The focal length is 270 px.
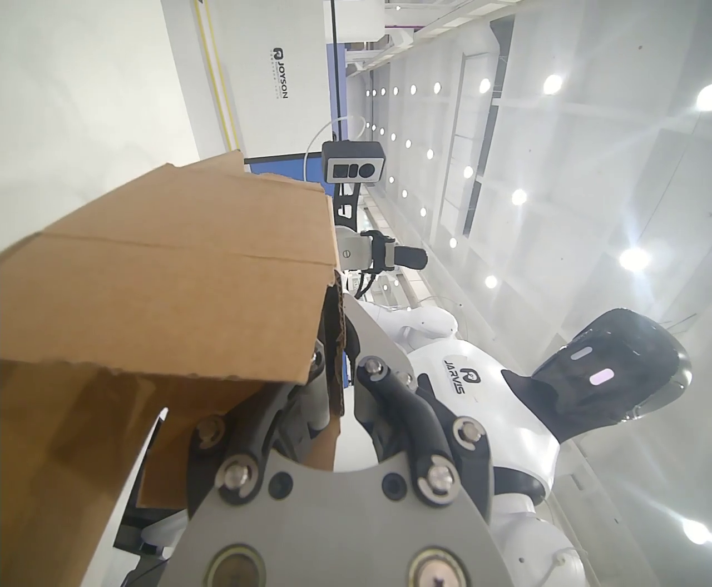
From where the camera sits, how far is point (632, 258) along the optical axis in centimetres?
319.8

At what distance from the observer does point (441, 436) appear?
0.068 m

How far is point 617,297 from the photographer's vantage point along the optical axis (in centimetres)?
338.0

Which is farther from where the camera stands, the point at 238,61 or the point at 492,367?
the point at 238,61

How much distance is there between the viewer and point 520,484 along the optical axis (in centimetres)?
37.2

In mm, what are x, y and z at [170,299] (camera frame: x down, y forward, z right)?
(0, 69, -45)

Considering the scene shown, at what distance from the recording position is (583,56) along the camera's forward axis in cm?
312.5

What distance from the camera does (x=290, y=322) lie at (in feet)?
0.229

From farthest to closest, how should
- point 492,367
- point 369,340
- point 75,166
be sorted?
point 492,367 → point 75,166 → point 369,340

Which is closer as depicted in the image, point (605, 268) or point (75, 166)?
point (75, 166)

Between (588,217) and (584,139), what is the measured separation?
3.510ft

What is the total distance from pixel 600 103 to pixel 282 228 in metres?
5.232

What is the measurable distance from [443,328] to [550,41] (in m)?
5.420

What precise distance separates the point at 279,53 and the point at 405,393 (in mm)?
3234

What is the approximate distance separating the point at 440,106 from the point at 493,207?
245.9 centimetres

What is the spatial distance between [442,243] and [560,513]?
549.6cm

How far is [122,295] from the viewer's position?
0.223 feet

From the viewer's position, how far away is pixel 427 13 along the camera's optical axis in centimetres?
407.6

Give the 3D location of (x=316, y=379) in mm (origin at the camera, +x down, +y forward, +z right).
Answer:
(27, 87, -8)

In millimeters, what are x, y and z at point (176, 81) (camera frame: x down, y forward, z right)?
(-452, 521, -342)

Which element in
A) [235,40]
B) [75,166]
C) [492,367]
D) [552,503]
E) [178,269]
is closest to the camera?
[178,269]

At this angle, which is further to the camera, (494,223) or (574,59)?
(494,223)

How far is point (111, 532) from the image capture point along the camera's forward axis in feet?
0.905
